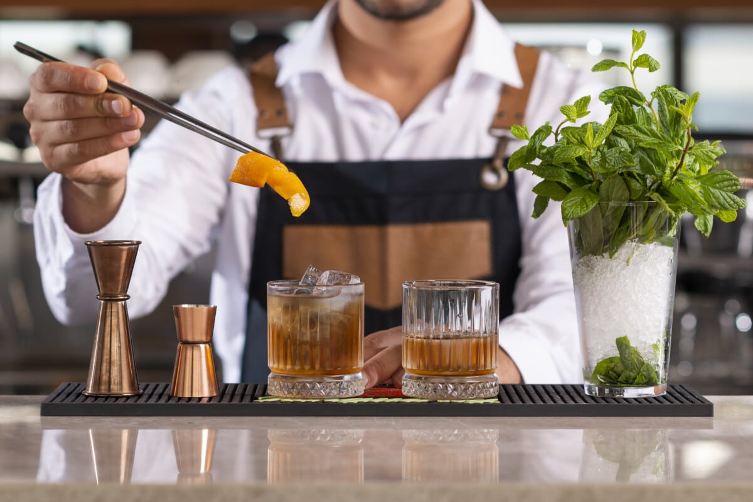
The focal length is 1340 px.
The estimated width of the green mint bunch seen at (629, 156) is 19.1 centimetres.
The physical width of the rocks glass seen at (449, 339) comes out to 7.9 centimetres.
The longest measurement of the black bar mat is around 54.9 centimetres.
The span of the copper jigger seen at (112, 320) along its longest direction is 13.2 centimetres.
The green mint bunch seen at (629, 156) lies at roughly 109.9 centimetres from the camera.
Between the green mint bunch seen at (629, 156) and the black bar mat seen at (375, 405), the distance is 29.2 centimetres.
